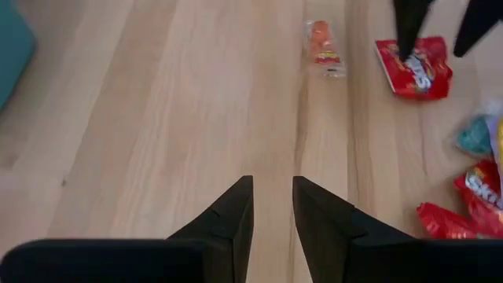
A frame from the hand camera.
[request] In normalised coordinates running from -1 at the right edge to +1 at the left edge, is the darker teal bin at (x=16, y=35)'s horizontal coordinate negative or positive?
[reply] positive
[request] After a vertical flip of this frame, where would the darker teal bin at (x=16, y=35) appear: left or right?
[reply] left
